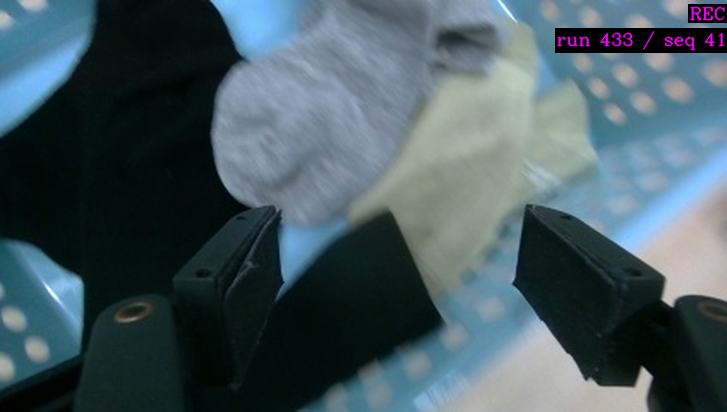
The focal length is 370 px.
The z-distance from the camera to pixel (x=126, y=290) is 16 centimeters.
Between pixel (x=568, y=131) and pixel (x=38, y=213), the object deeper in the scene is pixel (x=568, y=131).
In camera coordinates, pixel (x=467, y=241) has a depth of 16 centimeters.
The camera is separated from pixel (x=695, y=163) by 12 centimeters.
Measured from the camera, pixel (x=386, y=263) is 16 centimeters away.
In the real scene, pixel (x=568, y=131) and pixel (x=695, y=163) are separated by 6 centimeters, point to point.
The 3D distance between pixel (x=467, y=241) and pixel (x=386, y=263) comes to 4 centimeters.
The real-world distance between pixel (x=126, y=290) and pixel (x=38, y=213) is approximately 4 centimeters.
